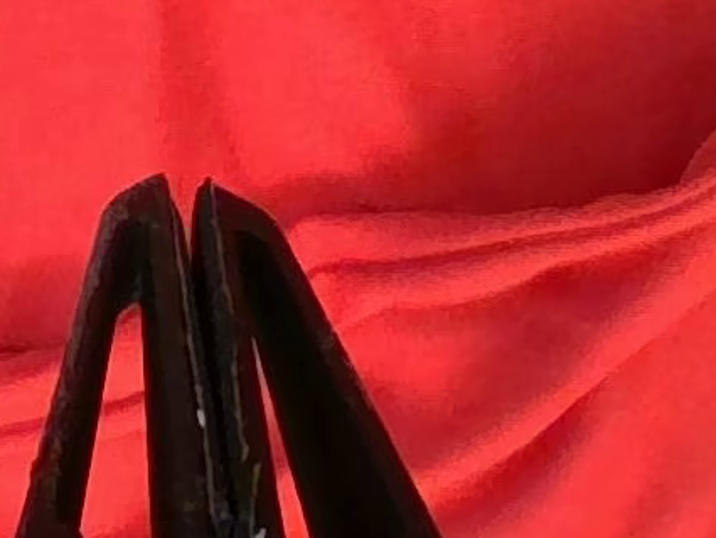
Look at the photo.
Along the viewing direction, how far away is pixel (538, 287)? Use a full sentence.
Seen from the camera, pixel (538, 287) lies at a depth of 191 millimeters.

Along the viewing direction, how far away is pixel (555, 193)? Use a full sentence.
Seen from the camera, pixel (555, 193) lies at a depth of 193 millimeters.

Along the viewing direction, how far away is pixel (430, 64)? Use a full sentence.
Seen from the camera, pixel (430, 64) lies at a depth of 184 millimeters.

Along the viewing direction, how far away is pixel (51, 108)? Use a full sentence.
Seen from the camera, pixel (51, 108) lies at a depth of 177 millimeters.

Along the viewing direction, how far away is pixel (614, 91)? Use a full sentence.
Seen from the camera, pixel (614, 91) lies at a depth of 197 millimeters.

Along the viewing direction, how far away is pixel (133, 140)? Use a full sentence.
Seen from the camera, pixel (133, 140) lies at a depth of 180 millimeters.

